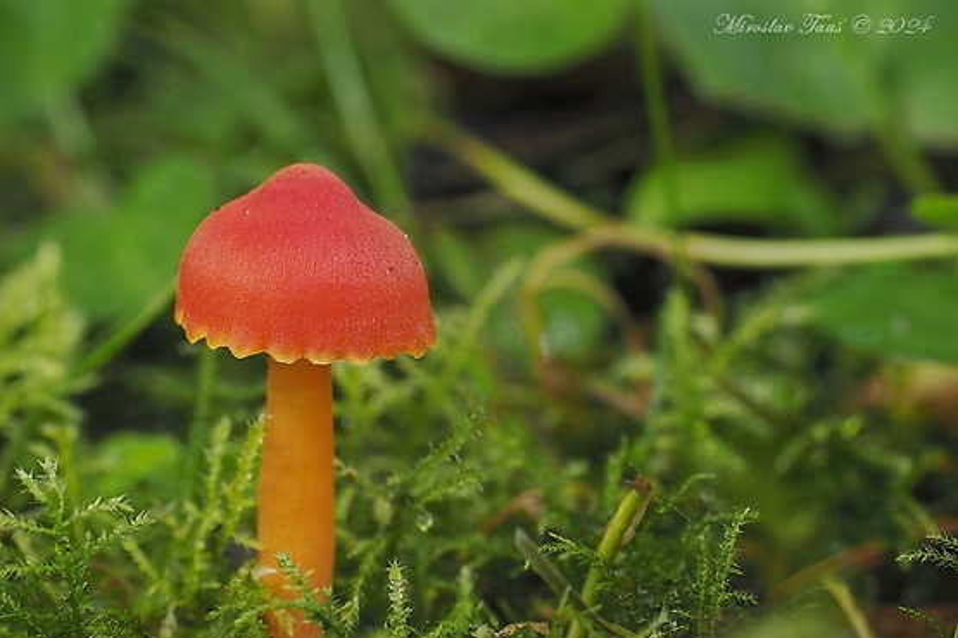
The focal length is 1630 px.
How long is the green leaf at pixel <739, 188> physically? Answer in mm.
roughly 25 mm
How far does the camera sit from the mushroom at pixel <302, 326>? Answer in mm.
roughly 117 mm
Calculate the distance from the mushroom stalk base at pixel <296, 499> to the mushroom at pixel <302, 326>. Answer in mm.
roughly 19 mm
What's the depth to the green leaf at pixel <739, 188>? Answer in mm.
roughly 209 mm
